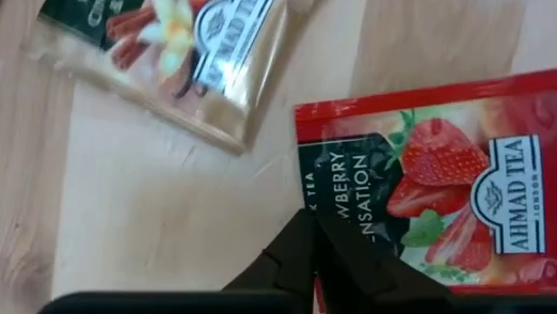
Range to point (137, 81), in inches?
3.8 inches
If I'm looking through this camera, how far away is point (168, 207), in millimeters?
101 millimeters
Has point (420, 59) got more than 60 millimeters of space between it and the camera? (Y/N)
Y
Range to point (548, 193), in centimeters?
8.6 centimeters
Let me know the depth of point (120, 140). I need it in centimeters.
9.9 centimeters
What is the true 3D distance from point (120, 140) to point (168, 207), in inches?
0.9 inches
